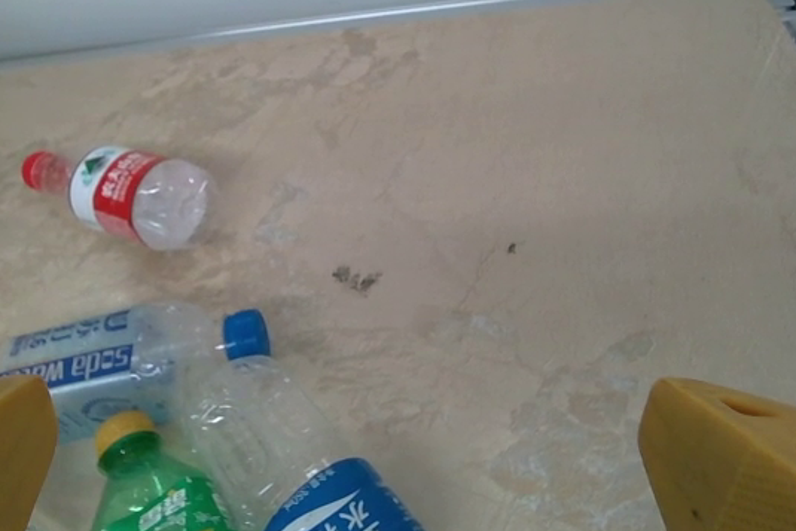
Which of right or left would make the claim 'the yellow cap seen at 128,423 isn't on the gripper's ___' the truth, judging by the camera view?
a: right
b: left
a: right
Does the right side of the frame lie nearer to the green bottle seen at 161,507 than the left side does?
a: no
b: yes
a: no
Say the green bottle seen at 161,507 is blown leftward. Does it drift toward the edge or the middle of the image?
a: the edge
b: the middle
a: the edge
